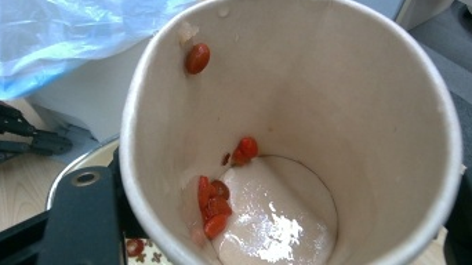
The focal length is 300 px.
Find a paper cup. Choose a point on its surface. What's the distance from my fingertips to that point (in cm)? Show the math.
Where the fingertips would meet: at (268, 116), depth ≈ 11.2 cm
Paper cup: at (319, 82), depth ≈ 12.4 cm
Ahead = object depth - fingertip depth = 12.4 - 11.2 = 1.2 cm
Right of the fingertips ≈ 2.2 cm
Down from the fingertips ≈ -1.4 cm
Total distance = sqrt(ahead^2 + right^2 + down^2) = sqrt(1.2^2 + 2.2^2 + (-1.4)^2) = 2.9 cm
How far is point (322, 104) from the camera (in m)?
0.131
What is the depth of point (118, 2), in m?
0.226
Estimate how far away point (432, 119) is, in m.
0.075
